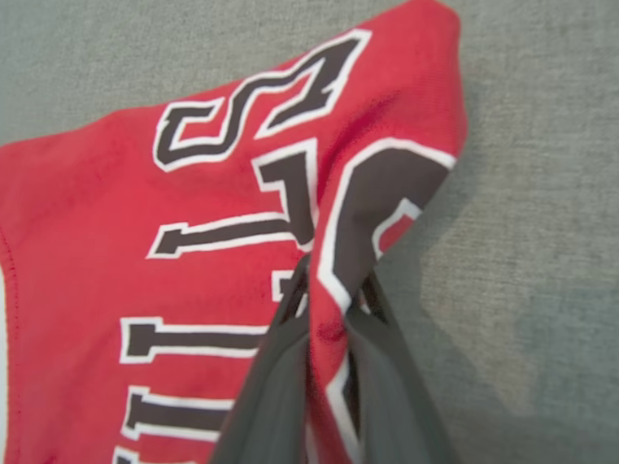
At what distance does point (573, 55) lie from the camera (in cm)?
9.8

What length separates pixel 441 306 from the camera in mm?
104

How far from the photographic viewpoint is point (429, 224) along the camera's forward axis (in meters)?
0.107

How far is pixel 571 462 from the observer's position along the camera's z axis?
88 mm

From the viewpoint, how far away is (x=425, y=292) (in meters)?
0.106

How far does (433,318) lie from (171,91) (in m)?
0.130

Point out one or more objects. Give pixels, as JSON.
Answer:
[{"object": "cloth", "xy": [80, 224]}]

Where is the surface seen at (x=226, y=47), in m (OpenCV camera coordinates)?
(-0.031, -0.069, 0.150)

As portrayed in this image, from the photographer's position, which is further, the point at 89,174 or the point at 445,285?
the point at 89,174

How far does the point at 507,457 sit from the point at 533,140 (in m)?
0.078

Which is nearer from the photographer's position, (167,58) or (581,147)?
(581,147)

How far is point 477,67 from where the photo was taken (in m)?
0.108

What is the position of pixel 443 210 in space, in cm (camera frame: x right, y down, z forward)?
(3.6, -0.5, 10.6)

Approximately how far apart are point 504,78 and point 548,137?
0.020 m

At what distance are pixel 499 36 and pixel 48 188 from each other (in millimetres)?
182

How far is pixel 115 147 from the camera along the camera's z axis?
16.2cm

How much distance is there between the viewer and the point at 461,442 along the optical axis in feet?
0.322

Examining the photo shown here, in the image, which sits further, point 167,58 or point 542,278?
point 167,58
